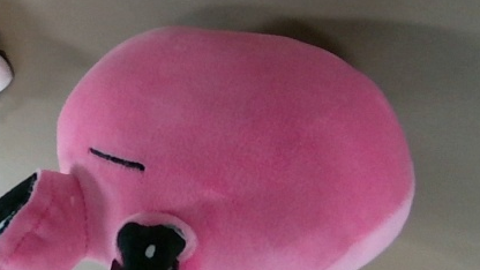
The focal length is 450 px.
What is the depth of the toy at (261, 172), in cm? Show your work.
Actual size ≈ 14.6 cm
Opposite edges: (37, 172), (412, 172)
Size in the image = 412 - 37 = 375 px
Depth = focal length * actual size / size in the image = 450 * 14.6 / 375 = 17.5 cm
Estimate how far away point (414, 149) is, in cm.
28.2
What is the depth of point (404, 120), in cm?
27.7
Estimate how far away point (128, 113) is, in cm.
17.3
